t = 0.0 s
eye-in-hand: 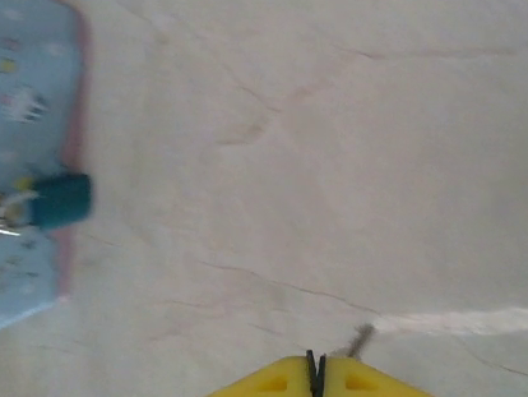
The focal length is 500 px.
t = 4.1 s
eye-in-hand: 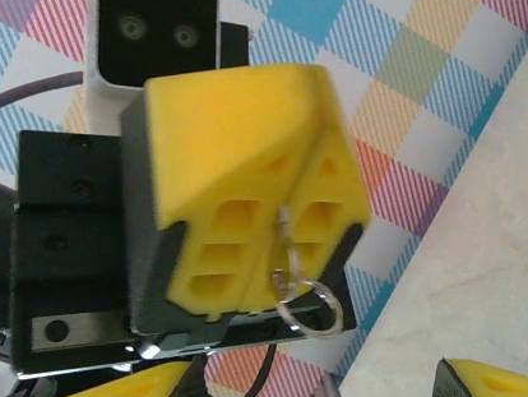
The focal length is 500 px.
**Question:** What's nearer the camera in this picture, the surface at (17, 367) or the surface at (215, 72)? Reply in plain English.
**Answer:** That would be the surface at (215, 72).

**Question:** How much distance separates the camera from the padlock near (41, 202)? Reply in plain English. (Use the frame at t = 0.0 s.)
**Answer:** 9.3 inches from the camera.

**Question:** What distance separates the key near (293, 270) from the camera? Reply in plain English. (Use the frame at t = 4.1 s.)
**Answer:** About 4.7 inches from the camera.

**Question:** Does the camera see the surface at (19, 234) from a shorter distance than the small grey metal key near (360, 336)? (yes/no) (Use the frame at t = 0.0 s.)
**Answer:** No.

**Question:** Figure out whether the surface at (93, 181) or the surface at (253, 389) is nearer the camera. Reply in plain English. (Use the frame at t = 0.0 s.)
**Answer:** Pretty sure it's the surface at (253, 389).

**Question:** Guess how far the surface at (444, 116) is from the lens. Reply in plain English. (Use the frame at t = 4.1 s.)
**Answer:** Maybe 29.2 inches.

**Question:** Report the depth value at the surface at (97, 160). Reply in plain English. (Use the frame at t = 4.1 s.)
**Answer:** Close to 6.1 inches.

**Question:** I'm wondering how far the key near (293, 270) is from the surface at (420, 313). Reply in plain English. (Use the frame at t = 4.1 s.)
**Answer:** The distance is about 22.0 inches.

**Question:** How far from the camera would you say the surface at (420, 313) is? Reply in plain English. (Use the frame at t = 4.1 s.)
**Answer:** The camera is 24.7 inches from the surface at (420, 313).

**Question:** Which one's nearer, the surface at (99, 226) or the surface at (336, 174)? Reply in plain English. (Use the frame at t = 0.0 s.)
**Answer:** The surface at (336, 174) sits closer.

